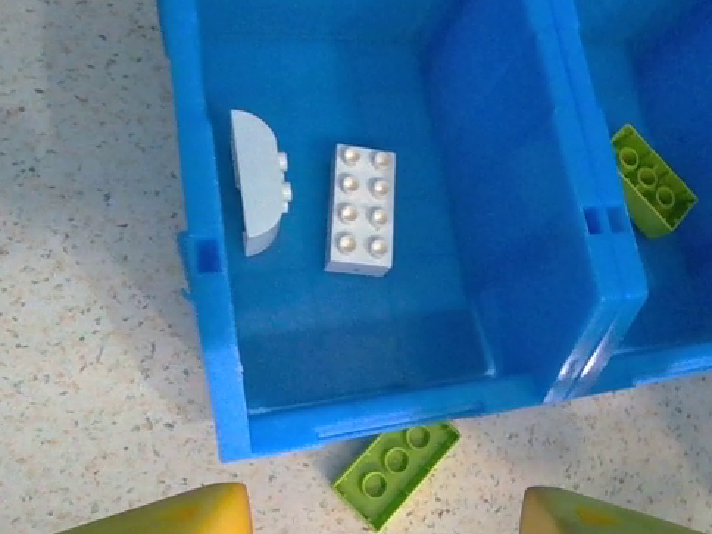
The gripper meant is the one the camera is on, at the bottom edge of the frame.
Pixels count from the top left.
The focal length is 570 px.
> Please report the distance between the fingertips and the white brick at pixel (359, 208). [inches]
About 8.5 in from the white brick at pixel (359, 208).
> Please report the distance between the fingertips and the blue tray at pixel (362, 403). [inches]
About 5.8 in from the blue tray at pixel (362, 403).
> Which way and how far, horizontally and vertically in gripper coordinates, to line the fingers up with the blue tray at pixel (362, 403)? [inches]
To line the gripper up with the blue tray at pixel (362, 403) in its own frame, it should move 0.4 in left and 2.9 in down.
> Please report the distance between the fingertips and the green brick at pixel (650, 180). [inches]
About 12.5 in from the green brick at pixel (650, 180).
